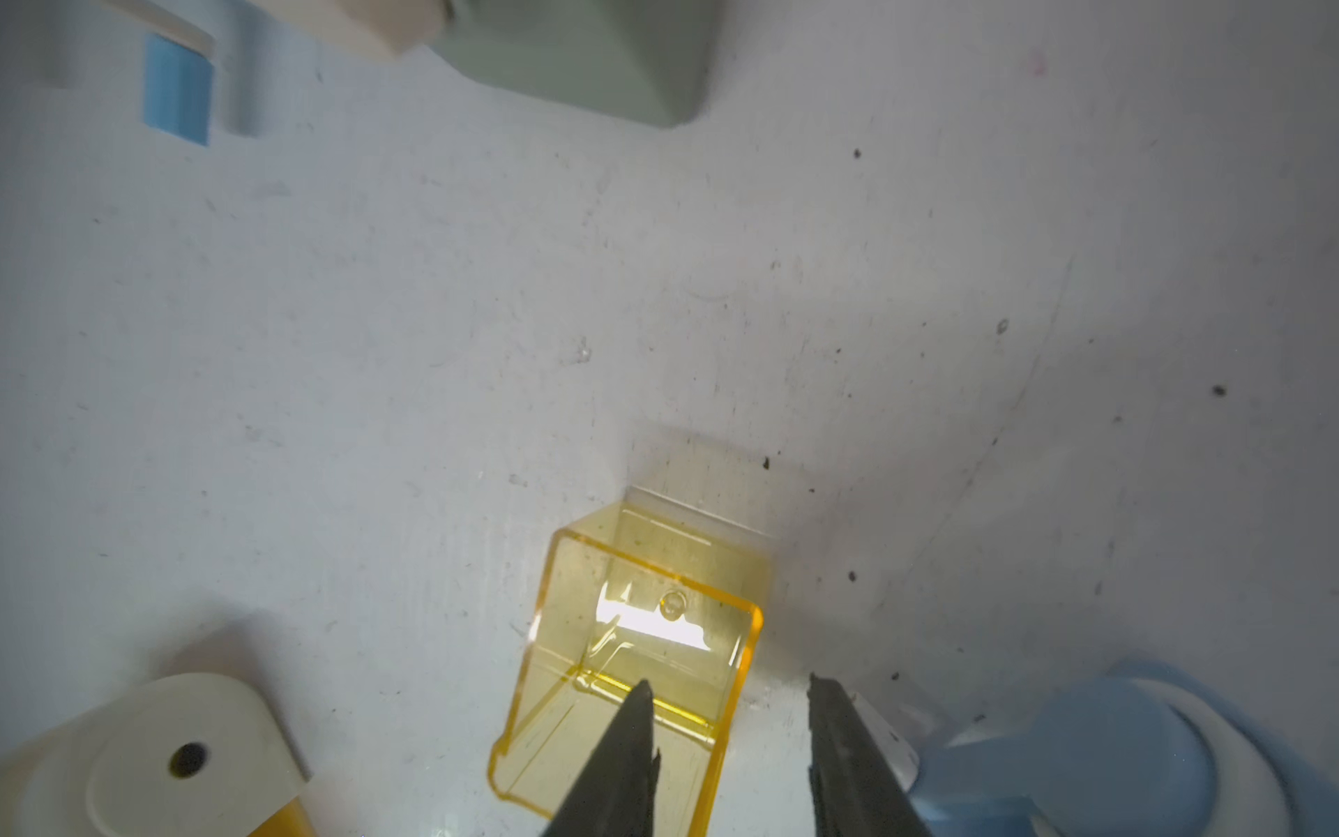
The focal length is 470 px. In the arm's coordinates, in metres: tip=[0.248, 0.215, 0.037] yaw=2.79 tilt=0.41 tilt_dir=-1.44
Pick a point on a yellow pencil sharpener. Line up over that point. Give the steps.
Yellow pencil sharpener: pixel (657, 577)
Spot straight below the gripper: (731, 636)
Error right in the picture ≈ -0.018 m
Error up in the picture ≈ 0.012 m
Picture right, in the arm's axes = (cos(yaw), sin(yaw)) = (cos(2.79), sin(2.79)) = (-0.939, 0.344)
Picture up, in the arm's axes = (-sin(yaw), cos(yaw)) = (-0.344, -0.939)
Move = error right * picture right + error up * picture up = -0.018 * (-0.939, 0.344) + 0.012 * (-0.344, -0.939) = (0.013, -0.017) m
Goal = tip + move = (0.248, 0.215) + (0.013, -0.017) = (0.261, 0.198) m
Length of the move = sqrt(0.013^2 + (-0.017)^2) = 0.021 m
Already lined up (within 0.02 m)? 0.021 >= 0.02, so no
